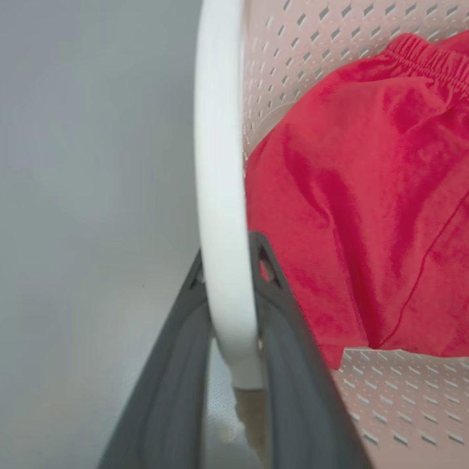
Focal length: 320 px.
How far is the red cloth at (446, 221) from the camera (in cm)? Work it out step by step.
Physical size ≈ 16.5 cm
Edge pixels: (425, 41), (463, 355)
Size in pixels = √((463 − 425)² + (355 − 41)²) = 316 px
Distance from the camera = focal length × physical size ÷ size in pixels = 320 × 16.5 ÷ 316 = 16.7 cm
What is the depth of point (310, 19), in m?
0.153
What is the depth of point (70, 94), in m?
0.357
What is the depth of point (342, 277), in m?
0.165
